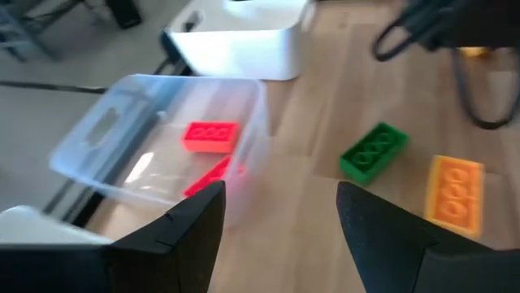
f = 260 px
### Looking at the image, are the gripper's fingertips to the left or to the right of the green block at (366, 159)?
left

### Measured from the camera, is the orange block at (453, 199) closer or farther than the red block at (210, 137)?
closer

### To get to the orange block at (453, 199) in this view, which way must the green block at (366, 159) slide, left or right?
right

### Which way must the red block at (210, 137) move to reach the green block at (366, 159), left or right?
right

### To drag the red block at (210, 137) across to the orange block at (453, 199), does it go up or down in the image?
down

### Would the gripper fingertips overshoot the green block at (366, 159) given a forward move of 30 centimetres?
Yes.

